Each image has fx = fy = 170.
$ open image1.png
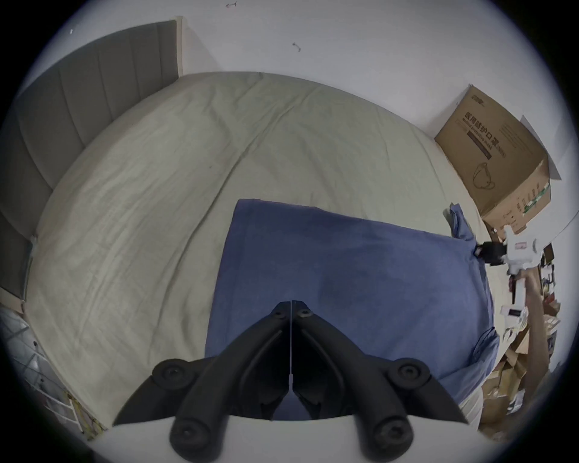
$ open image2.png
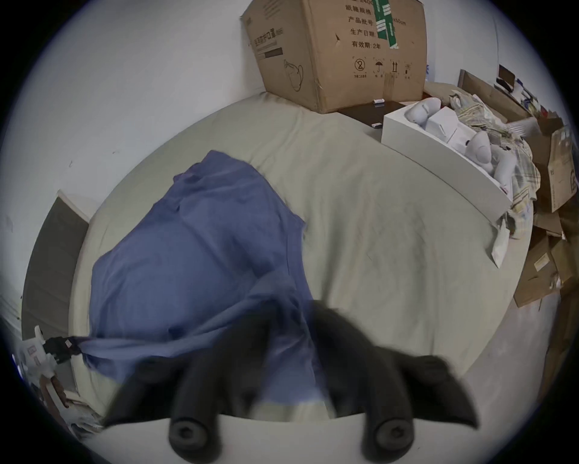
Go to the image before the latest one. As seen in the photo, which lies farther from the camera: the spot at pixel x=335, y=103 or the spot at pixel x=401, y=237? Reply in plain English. Of the two, the spot at pixel x=335, y=103 and the spot at pixel x=401, y=237, the farther is the spot at pixel x=335, y=103.
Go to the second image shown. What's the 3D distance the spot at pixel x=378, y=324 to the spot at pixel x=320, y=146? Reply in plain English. As the crow flies, the spot at pixel x=378, y=324 to the spot at pixel x=320, y=146 is 32.4 cm.
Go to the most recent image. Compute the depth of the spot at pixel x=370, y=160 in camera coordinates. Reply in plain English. The depth of the spot at pixel x=370, y=160 is 27.1 cm.
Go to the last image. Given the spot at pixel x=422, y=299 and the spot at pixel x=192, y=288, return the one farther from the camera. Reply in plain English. From the camera's viewpoint, the farther of the spot at pixel x=422, y=299 and the spot at pixel x=192, y=288 is the spot at pixel x=192, y=288.
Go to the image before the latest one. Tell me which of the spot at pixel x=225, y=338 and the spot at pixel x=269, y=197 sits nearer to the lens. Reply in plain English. Comparing how far the spot at pixel x=225, y=338 and the spot at pixel x=269, y=197 are from the camera, the nearer is the spot at pixel x=225, y=338.
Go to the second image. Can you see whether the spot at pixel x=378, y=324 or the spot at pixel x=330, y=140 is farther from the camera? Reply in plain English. Of the spot at pixel x=378, y=324 and the spot at pixel x=330, y=140, the one sitting further away is the spot at pixel x=330, y=140.
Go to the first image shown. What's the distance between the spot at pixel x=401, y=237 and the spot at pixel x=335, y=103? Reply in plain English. The distance separating the spot at pixel x=401, y=237 and the spot at pixel x=335, y=103 is roughly 50.9 cm.
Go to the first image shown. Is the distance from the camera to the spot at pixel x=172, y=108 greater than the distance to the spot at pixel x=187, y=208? Yep.
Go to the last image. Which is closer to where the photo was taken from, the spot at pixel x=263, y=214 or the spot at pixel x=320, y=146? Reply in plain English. Depth-wise, of the spot at pixel x=263, y=214 and the spot at pixel x=320, y=146, the nearer is the spot at pixel x=263, y=214.
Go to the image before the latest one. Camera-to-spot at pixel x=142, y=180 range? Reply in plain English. The spot at pixel x=142, y=180 is at a depth of 19.4 cm.
